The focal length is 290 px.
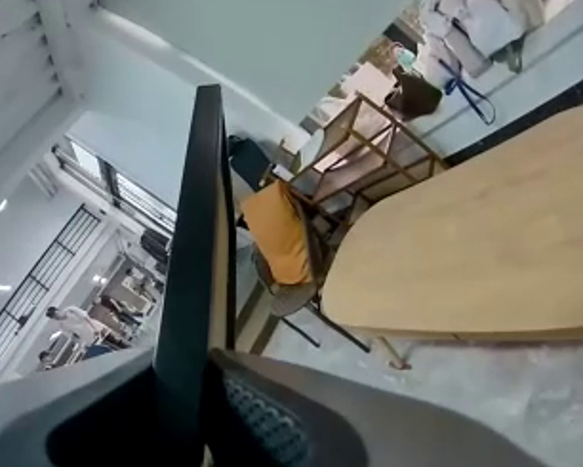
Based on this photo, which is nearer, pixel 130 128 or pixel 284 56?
pixel 284 56

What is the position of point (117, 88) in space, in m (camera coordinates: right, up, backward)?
(-1.393, 1.240, -1.932)

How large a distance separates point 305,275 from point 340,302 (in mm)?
420

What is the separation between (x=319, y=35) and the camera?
4.520 ft

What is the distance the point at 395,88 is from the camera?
137.7cm

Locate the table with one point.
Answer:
(511,235)

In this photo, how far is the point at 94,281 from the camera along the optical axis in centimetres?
316.5

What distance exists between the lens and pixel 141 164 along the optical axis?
2961 mm

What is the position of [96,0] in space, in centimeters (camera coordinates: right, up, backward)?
(-130.9, 176.2, -141.1)

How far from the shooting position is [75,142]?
3.073 m

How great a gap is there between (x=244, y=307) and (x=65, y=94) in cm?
268.6

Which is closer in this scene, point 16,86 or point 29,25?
point 29,25

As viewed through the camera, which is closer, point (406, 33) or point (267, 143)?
point (406, 33)

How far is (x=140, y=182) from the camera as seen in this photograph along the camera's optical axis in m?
3.392

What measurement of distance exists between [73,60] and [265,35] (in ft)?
5.727

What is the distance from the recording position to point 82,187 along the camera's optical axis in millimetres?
3323

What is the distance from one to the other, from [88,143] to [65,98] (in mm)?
1097

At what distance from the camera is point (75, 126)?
9.110 feet
